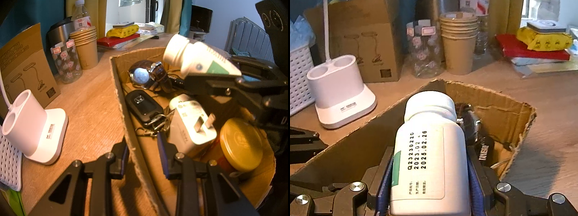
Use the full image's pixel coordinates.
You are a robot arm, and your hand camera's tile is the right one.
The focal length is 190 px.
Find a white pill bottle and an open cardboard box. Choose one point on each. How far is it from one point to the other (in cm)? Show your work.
White pill bottle: pixel (430, 160), depth: about 8.6 cm
Open cardboard box: pixel (505, 99), depth: about 19.2 cm
Gap across the image: about 8.7 cm
Depth gap = 19.2 - 8.6 = 10.6 cm
Distance = sqrt(gap across the image^2 + depth gap^2) = sqrt(8.7^2 + 10.6^2) = 13.7 cm
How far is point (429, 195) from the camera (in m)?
0.076
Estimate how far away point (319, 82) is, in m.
0.264
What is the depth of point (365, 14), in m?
0.281
